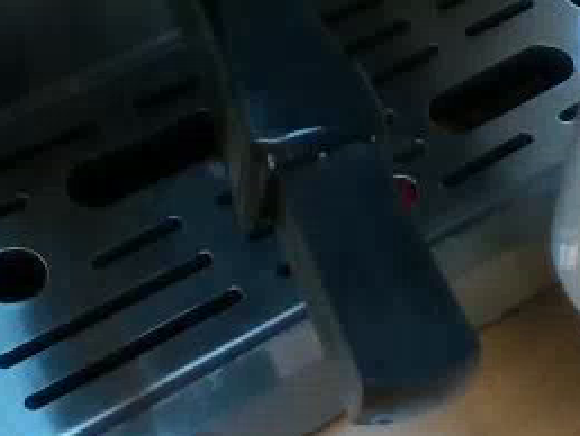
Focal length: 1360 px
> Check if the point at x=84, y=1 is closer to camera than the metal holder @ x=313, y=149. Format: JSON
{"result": false}
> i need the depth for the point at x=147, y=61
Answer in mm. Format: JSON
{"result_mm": 431}
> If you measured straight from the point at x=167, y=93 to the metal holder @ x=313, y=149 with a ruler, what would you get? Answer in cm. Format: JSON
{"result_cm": 20.5}
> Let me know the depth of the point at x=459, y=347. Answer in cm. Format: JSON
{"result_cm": 20.9}
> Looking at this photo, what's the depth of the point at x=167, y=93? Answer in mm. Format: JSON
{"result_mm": 426}
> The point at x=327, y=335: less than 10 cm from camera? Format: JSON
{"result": false}
